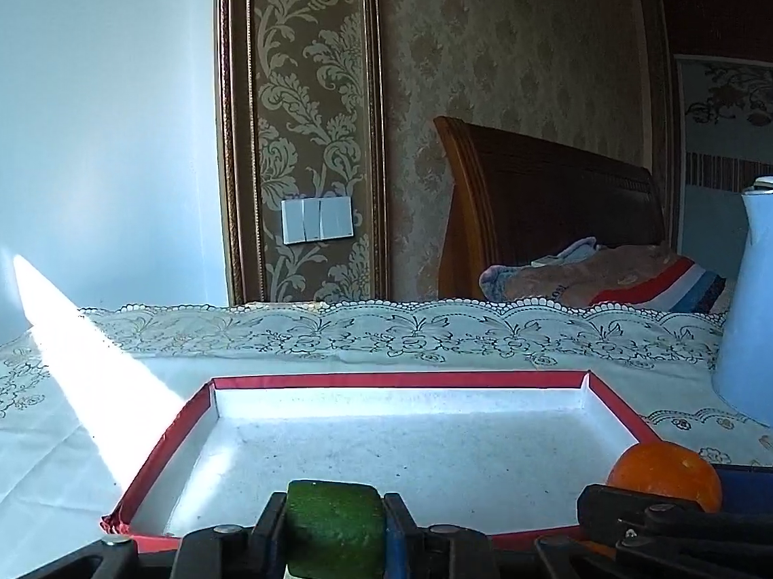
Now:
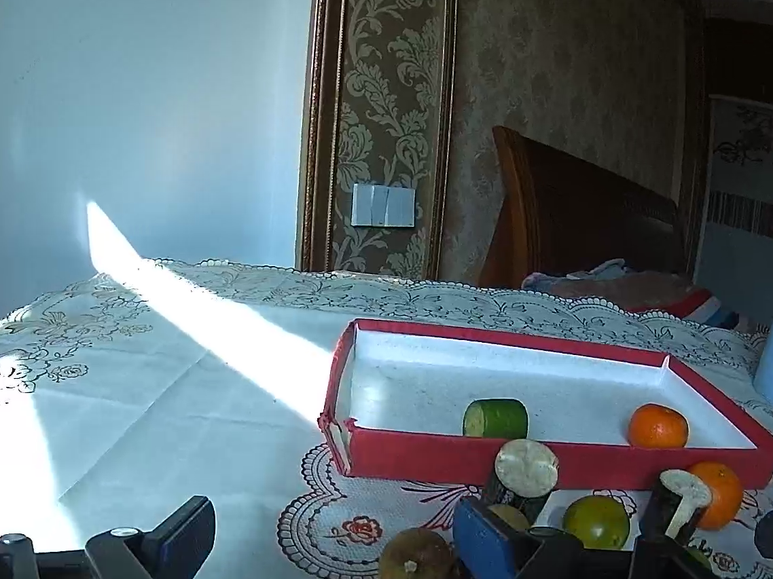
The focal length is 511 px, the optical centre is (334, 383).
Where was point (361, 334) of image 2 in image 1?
[220, 393]
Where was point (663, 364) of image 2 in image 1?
[583, 384]
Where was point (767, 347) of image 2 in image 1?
[725, 336]
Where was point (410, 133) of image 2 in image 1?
[338, 139]
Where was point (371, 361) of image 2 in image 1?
[232, 421]
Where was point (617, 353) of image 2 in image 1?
[523, 379]
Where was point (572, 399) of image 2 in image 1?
[454, 446]
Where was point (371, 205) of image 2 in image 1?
[302, 220]
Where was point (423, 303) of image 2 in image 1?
[331, 331]
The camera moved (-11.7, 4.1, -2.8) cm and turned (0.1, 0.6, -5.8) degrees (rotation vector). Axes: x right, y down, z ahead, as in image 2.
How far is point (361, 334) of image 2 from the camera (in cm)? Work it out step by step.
In image 1: (220, 393)
Lens distortion: small
Without the rotation = (220, 393) rotated by (-0.1, -0.6, 5.8) degrees = (214, 382)
Parallax in x = 214 - 361 = -147 px
Pixels from centre = 214 - 334 = -120 px
Depth = (focal length * move right - pixels from centre * move ahead) / parallax = (511 * (-11.7) - (-120) * (-2.8)) / (-147) = (-5978.7 - 336) / (-147) = -6314.7 / (-147) = 43.0 cm
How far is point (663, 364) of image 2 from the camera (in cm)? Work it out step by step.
In image 1: (583, 384)
Lens distortion: too large to triangulate
Depth ≈ 41.5 cm
